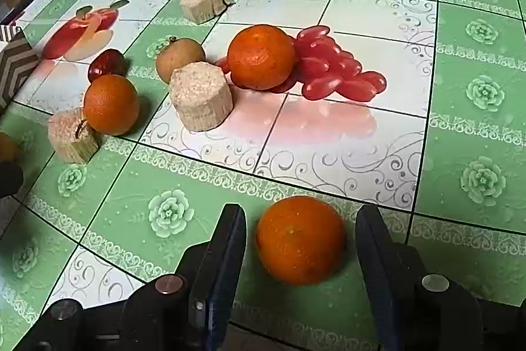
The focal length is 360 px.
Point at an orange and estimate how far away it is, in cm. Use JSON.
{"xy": [299, 233], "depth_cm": 11.0}
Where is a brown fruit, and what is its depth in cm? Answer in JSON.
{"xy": [182, 51], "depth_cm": 17.5}
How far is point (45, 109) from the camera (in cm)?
20.7
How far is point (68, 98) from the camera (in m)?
0.208
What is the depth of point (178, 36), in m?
0.225
